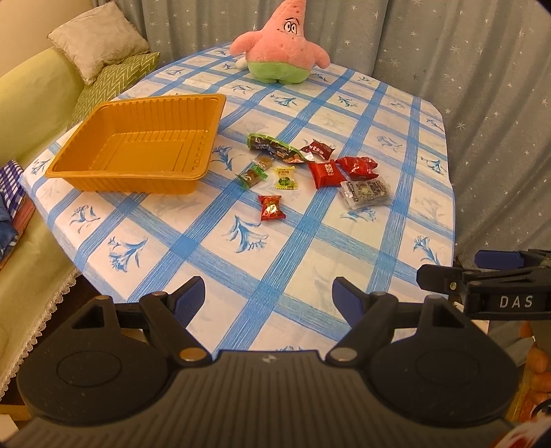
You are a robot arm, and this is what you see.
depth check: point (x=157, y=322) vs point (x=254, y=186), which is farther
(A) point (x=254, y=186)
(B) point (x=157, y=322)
A
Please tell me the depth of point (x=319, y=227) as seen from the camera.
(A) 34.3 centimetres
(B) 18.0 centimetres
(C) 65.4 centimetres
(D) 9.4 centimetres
A
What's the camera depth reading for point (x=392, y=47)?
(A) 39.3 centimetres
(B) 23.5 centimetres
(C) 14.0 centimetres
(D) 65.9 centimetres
D
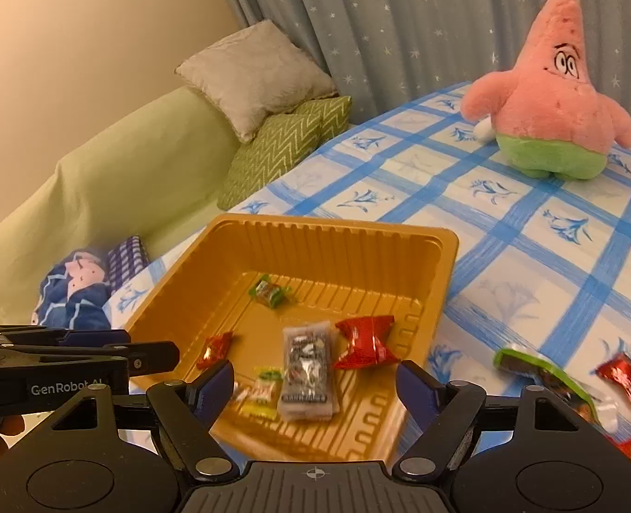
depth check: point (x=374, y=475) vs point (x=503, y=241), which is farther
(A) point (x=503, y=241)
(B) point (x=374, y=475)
A
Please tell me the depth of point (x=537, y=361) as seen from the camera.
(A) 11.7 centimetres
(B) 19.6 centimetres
B
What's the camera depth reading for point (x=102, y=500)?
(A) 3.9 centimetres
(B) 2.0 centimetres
A
